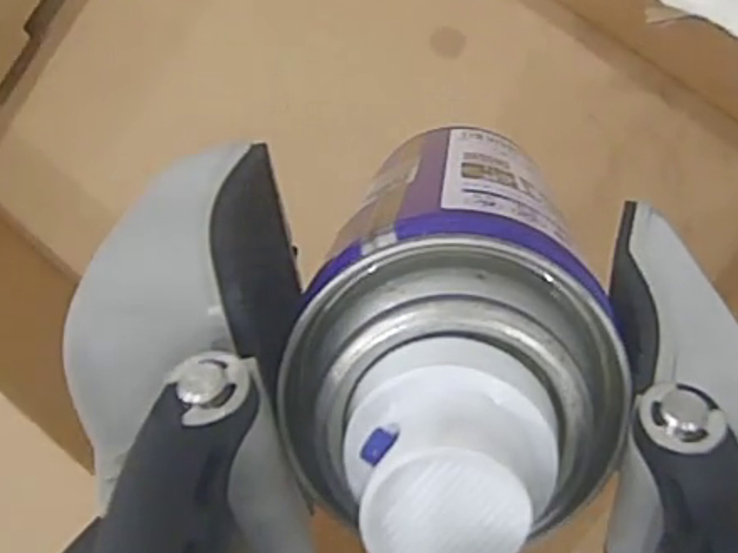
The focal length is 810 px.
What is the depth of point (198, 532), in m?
0.08
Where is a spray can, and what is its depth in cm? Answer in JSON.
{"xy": [455, 374], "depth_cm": 9.3}
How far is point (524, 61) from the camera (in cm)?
29.1
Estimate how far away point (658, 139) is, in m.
0.28
